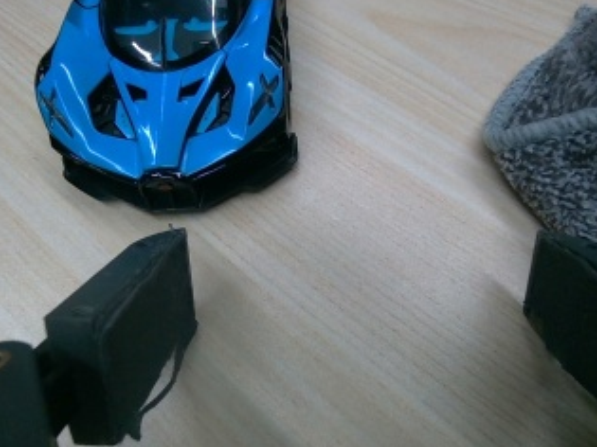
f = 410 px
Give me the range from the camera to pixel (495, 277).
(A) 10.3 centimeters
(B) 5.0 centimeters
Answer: (A) 10.3 centimeters
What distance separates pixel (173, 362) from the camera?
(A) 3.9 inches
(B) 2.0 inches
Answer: (A) 3.9 inches
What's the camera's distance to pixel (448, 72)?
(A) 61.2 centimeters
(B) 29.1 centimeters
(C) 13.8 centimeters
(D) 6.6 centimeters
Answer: (C) 13.8 centimeters
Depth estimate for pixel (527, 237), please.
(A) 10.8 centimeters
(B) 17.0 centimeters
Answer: (A) 10.8 centimeters
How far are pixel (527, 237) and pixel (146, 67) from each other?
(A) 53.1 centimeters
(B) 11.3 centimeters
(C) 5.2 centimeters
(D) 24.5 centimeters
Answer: (B) 11.3 centimeters
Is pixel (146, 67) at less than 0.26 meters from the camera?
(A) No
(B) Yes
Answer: (B) Yes
